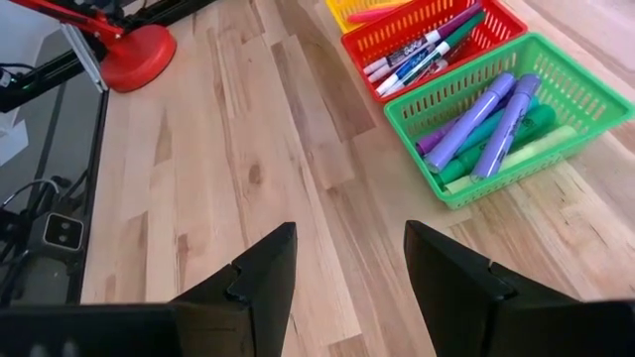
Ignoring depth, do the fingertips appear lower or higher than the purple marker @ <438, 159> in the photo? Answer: The fingertips are lower in the photo.
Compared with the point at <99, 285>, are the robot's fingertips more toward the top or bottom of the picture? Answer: The robot's fingertips are closer to the top edge than the point at <99, 285>.
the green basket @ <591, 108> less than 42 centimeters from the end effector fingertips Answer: yes
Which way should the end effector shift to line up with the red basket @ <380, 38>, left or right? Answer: Easy: right.
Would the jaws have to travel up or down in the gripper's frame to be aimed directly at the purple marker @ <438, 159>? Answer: Shift down.
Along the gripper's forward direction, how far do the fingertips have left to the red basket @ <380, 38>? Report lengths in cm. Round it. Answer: Estimated 31 centimeters.
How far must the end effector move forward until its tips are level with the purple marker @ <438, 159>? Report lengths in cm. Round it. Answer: That'd be 17 centimeters.
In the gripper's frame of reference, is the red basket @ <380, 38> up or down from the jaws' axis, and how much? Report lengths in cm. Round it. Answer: Go 8 centimeters up.
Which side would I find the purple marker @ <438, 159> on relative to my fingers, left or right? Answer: From what I can see, right.
